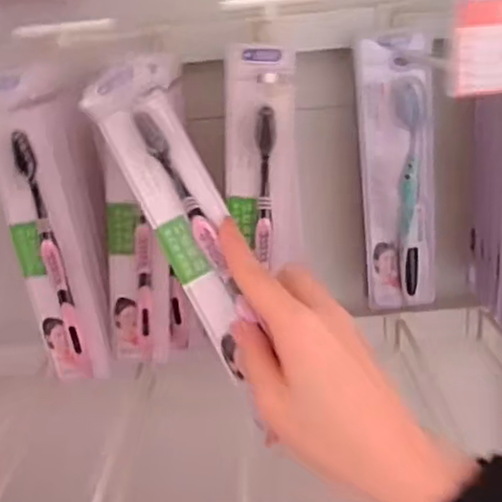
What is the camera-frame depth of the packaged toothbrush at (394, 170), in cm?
55.6
